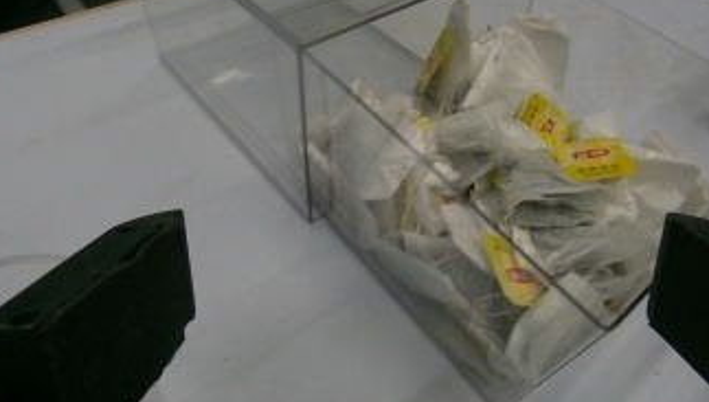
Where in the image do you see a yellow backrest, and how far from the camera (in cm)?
I can't tell, because I don't see any yellow backrest.
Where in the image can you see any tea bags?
(501, 190)
